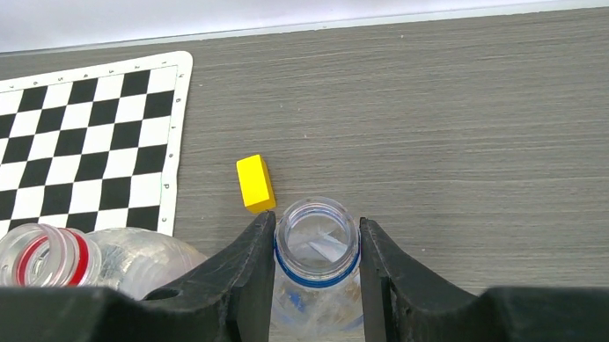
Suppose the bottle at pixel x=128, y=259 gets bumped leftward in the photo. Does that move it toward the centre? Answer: no
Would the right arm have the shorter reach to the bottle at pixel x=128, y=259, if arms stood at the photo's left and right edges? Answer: no
